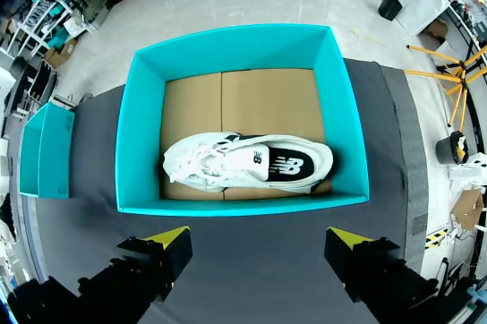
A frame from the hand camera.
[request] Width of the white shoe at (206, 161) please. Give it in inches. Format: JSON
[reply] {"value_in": 2.9}
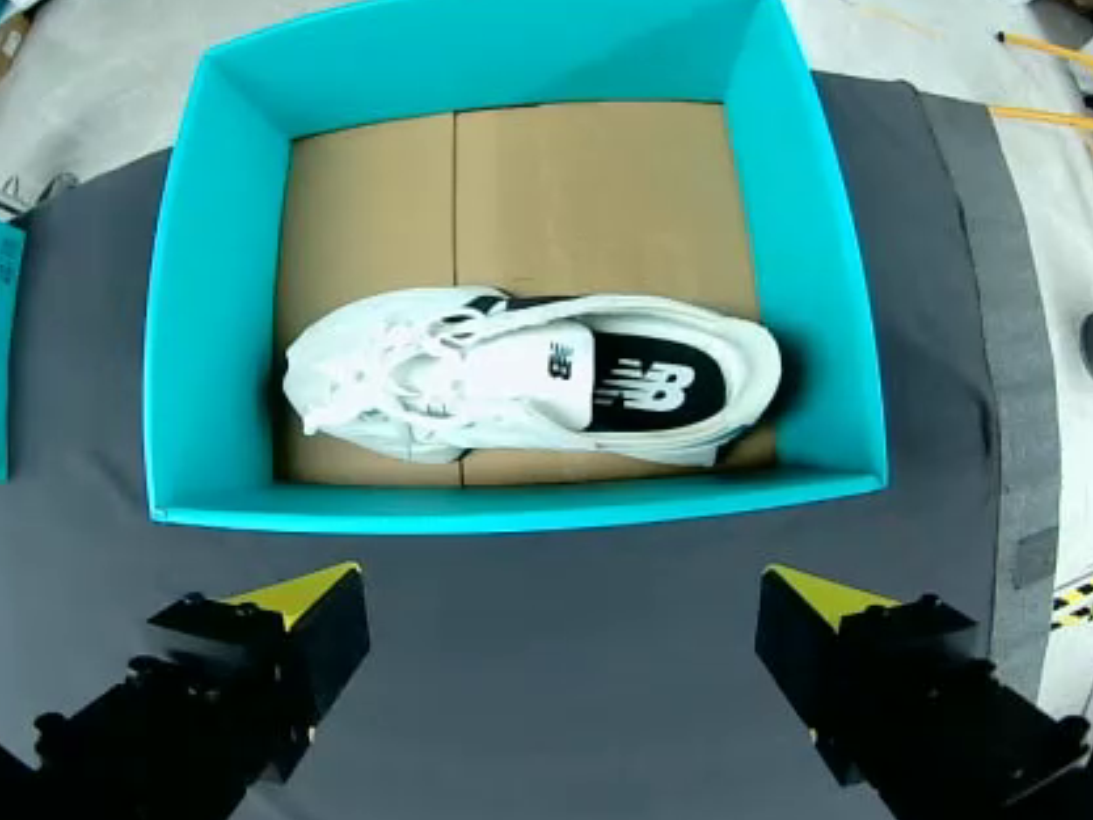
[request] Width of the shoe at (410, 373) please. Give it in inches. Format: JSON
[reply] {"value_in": 2.9}
